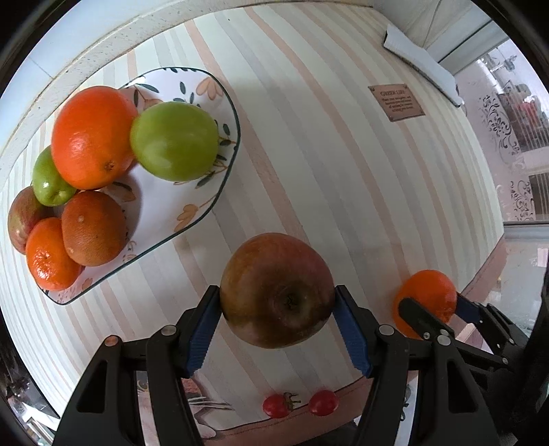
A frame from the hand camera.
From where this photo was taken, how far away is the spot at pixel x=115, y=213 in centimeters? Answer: 11.1
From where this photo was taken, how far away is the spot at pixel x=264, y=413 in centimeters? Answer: 15.7
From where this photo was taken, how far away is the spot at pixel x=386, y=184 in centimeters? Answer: 17.2
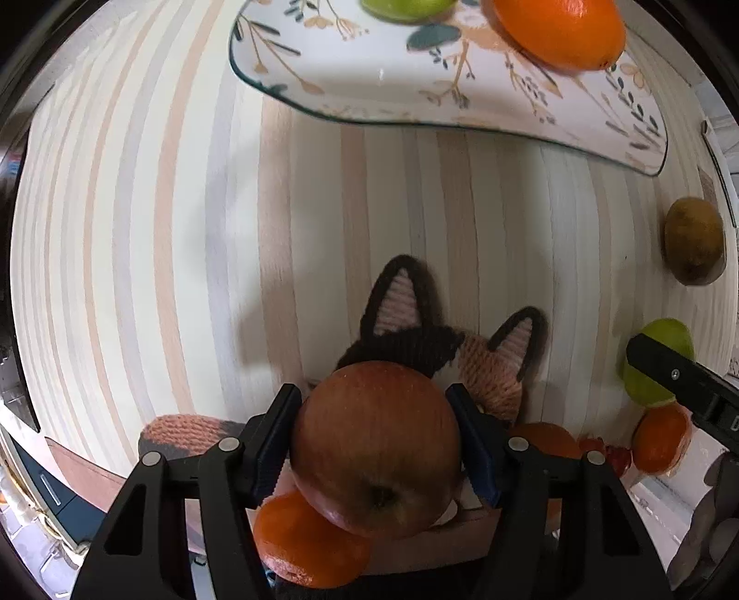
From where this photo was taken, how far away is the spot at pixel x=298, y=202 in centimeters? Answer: 11.3
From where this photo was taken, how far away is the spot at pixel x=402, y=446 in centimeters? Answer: 7.4
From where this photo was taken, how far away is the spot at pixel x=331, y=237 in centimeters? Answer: 11.5
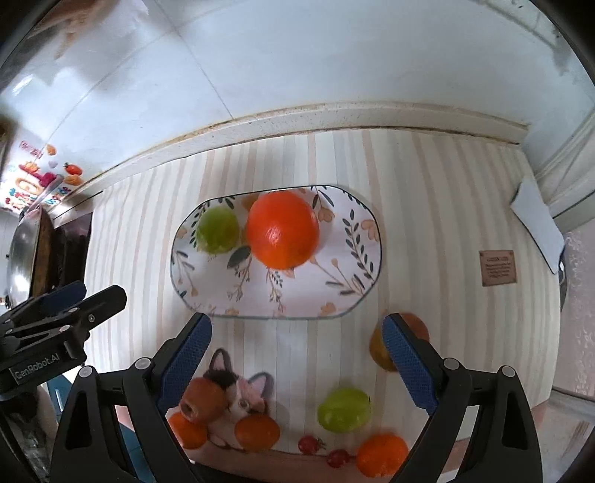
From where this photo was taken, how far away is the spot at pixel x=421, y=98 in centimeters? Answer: 24.5
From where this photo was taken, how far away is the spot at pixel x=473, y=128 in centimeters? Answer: 26.0
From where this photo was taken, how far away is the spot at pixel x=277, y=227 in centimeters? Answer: 21.7
